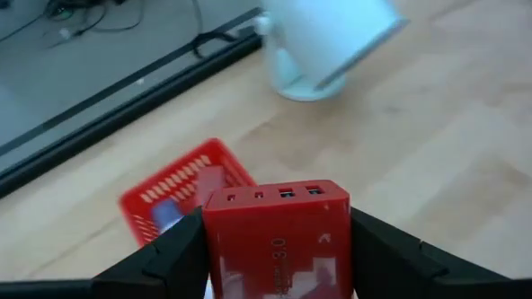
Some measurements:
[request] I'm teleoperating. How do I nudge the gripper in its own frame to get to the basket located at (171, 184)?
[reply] 0.086 m left, 0.062 m down, 0.169 m forward
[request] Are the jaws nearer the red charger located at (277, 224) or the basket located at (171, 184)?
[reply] red charger
